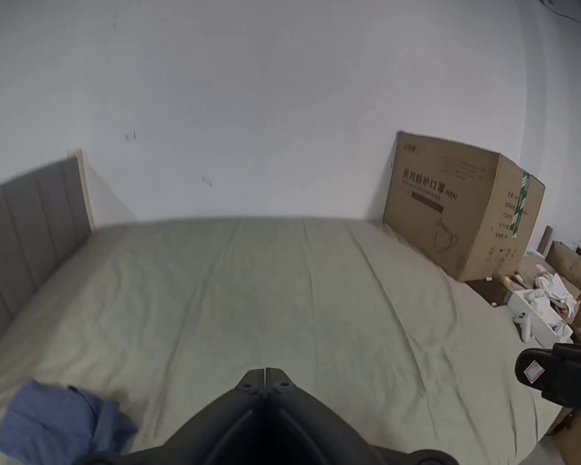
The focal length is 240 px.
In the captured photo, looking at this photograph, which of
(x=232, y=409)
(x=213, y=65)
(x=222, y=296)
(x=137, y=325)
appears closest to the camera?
(x=232, y=409)

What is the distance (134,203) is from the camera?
947 millimetres

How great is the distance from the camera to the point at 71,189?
0.702 meters

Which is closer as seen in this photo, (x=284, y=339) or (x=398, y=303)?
(x=284, y=339)

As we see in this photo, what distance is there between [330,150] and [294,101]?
0.273 meters

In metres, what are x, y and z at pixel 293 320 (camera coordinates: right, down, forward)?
(0.008, 0.193, 0.514)

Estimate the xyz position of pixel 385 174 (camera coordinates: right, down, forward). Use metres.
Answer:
(0.495, -0.312, 1.208)

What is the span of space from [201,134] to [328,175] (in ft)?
1.972

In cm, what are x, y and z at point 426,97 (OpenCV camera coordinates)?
(73.9, -74.8, 106.9)

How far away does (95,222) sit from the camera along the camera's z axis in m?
0.912

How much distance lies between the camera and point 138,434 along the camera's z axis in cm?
22.1

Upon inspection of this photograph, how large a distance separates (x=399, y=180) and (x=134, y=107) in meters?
1.264

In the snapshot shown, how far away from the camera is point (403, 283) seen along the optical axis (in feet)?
2.334

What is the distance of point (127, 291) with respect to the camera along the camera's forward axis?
1.719 ft

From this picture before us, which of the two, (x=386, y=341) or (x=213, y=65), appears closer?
(x=386, y=341)

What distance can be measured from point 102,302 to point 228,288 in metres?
0.337

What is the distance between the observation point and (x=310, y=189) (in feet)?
3.751

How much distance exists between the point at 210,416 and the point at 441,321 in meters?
0.683

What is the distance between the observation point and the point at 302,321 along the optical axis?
20.25 inches

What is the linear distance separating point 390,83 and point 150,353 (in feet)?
4.562

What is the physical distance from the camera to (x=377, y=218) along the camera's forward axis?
1299 mm

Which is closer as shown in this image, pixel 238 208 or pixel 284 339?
pixel 284 339

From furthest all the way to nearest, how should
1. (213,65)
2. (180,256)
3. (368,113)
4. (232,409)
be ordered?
(368,113) > (213,65) > (180,256) > (232,409)
